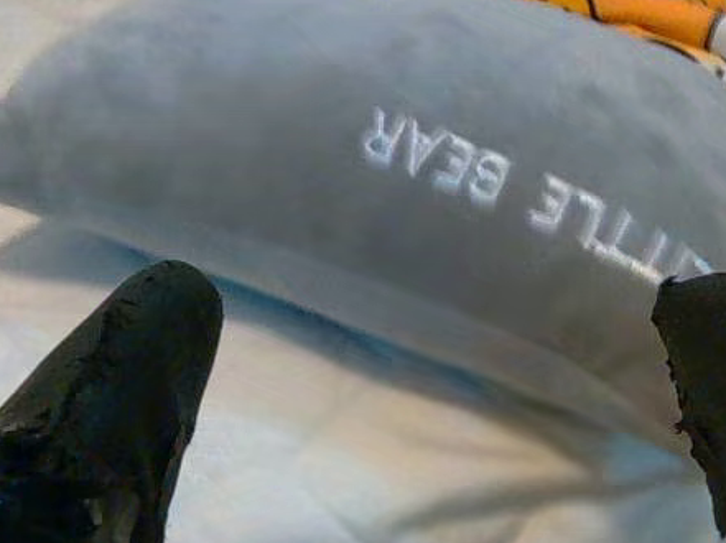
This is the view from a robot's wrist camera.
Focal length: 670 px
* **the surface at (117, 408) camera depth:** 7.1 cm
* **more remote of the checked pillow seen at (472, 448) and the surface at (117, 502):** checked pillow not visible
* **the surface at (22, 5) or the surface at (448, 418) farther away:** the surface at (22, 5)
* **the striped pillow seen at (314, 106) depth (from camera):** not in this picture
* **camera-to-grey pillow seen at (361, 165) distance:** 26.7 cm
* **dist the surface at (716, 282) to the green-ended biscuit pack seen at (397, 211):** no green-ended biscuit pack in this image
